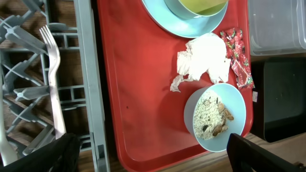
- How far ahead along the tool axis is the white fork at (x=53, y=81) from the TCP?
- I'd say 95 mm.
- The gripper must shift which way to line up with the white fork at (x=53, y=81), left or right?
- left
